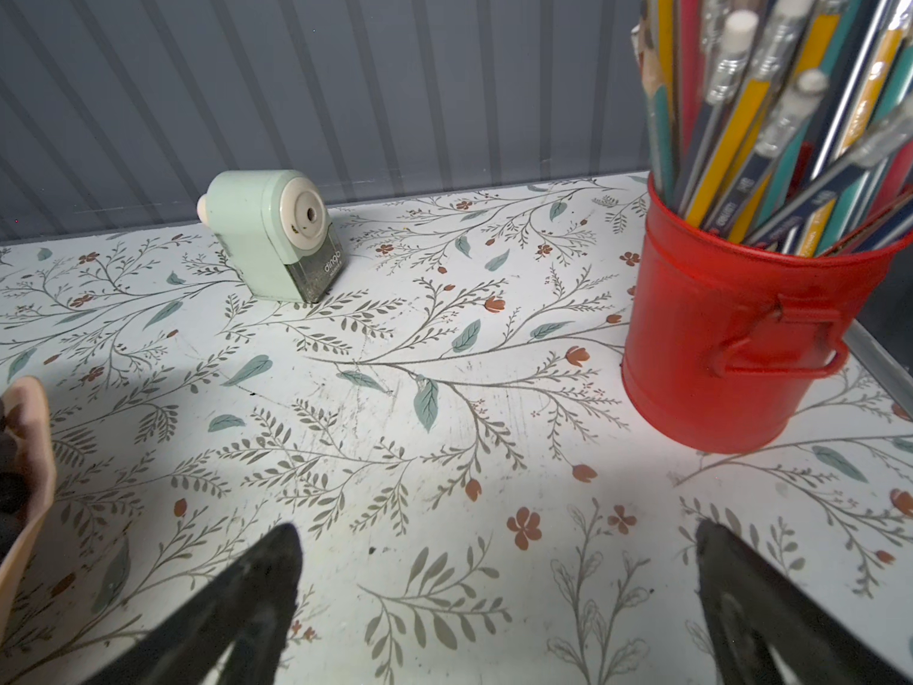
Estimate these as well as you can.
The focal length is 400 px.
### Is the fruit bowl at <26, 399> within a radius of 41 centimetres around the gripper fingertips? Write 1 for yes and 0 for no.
1

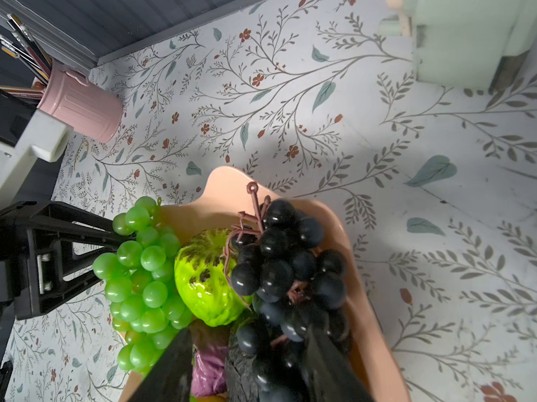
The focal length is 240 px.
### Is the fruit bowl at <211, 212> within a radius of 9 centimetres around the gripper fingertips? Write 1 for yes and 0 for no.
0

